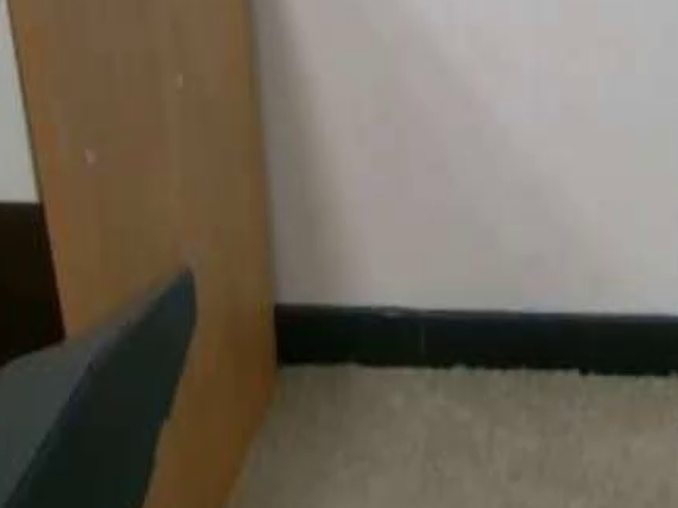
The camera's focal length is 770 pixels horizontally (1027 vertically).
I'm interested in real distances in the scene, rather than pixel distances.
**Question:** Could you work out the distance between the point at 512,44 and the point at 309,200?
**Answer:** 23.6cm

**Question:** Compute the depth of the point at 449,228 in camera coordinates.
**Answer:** 76.4cm

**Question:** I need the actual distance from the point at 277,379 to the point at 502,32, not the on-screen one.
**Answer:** 35.6cm

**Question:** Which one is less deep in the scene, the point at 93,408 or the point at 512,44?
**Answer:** The point at 93,408

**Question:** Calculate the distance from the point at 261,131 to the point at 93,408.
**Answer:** 68.2cm

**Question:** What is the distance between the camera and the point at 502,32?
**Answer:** 68.8cm

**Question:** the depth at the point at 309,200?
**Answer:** 78.8cm

